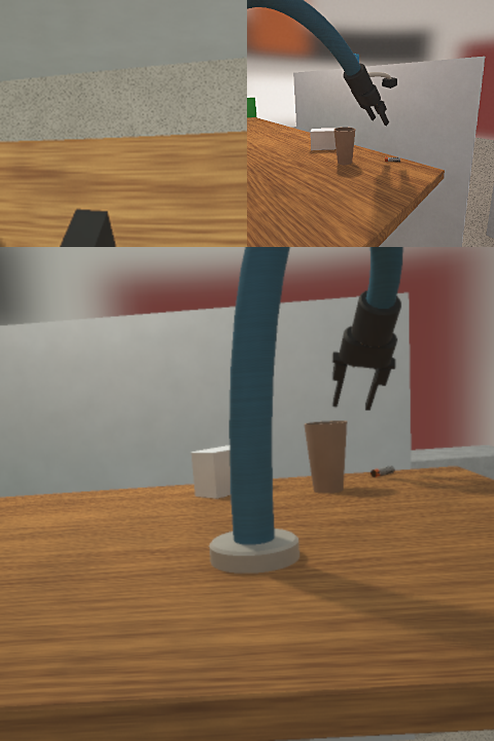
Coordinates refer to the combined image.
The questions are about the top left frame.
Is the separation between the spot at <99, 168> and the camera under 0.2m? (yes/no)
no
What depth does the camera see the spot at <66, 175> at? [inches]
It's roughly 11.3in from the lens.
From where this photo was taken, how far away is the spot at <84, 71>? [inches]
51.3in or so.
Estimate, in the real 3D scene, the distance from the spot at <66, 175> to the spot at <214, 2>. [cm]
Somewhere around 65.5cm.
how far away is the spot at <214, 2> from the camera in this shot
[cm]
Approximately 86.0cm.
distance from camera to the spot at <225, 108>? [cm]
It's roughly 112.6cm from the lens.
